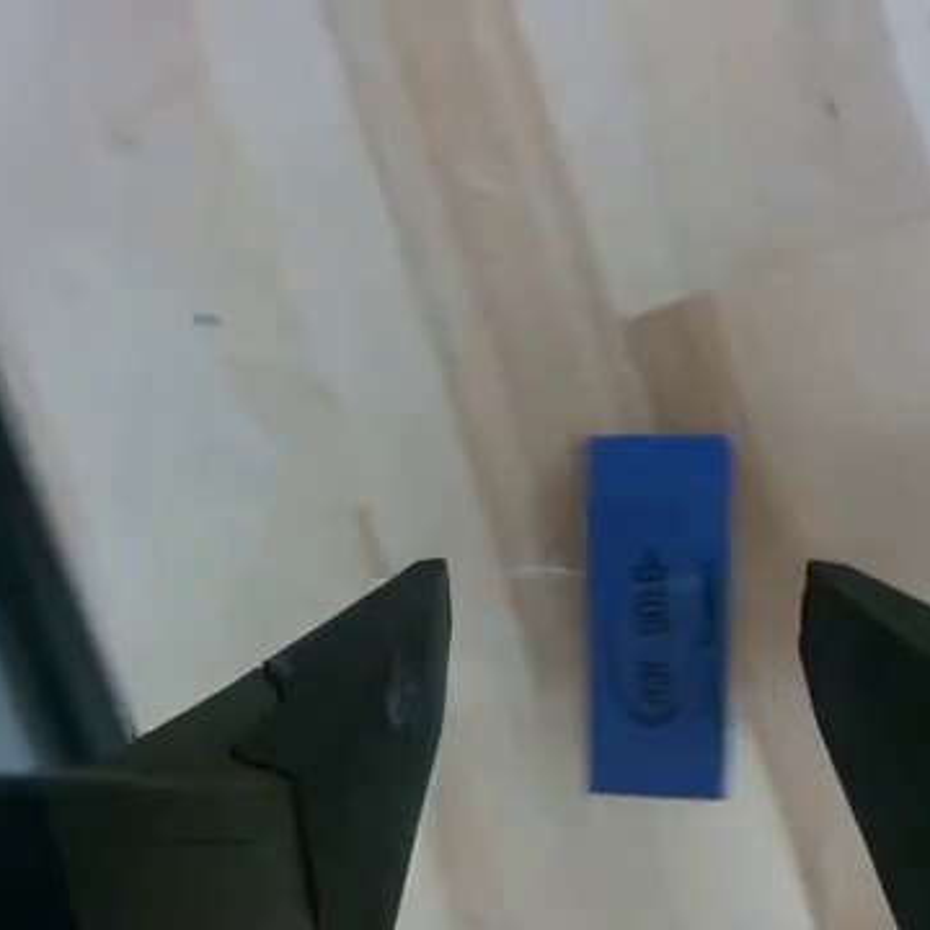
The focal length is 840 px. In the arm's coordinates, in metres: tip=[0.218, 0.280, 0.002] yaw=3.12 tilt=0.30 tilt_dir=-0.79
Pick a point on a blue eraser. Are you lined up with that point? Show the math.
Blue eraser: at (662, 649)
Where the gripper would land: (642, 600)
Offset right in the picture ~ 0.003 m
Offset up in the picture ~ -0.005 m
Picture right, in the arm's axes = (cos(yaw), sin(yaw)) = (cos(3.12), sin(3.12)) = (-1.000, 0.022)
Picture up, in the arm's axes = (-sin(yaw), cos(yaw)) = (-0.022, -1.000)
Move = offset right * picture right + offset up * picture up = 0.003 * (-1.000, 0.022) + (-0.005) * (-0.022, -1.000) = (-0.003, 0.005) m
Target = tip + move = (0.218, 0.280) + (-0.003, 0.005) = (0.215, 0.285) m
Length of the move = sqrt((-0.003)**2 + 0.005**2) = 0.006 m
Lined up (within 0.02 m)? 0.006 < 0.02, so yes
